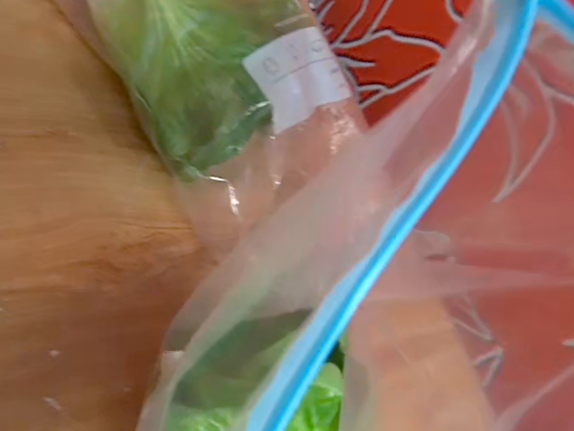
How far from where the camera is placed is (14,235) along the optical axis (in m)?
0.306

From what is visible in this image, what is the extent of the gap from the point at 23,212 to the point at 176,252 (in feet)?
0.364

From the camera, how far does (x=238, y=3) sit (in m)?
0.404

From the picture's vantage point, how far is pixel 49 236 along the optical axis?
32.3cm

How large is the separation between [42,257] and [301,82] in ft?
0.675

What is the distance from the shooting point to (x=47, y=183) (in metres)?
0.340

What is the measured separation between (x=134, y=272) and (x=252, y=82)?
136 millimetres

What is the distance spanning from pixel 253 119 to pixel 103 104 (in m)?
0.115

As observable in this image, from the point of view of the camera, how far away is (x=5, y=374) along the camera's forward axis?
0.863ft

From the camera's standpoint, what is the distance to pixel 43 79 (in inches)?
14.91

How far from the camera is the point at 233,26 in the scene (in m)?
0.387

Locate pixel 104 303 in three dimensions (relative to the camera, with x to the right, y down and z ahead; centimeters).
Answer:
(-11.0, 4.9, 32.9)

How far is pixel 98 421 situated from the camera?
28.9 cm

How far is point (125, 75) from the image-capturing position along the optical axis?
0.384m

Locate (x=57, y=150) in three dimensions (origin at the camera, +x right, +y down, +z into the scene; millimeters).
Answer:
(-149, -39, 358)

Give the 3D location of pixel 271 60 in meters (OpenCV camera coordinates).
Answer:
(-0.014, -0.092, 0.392)
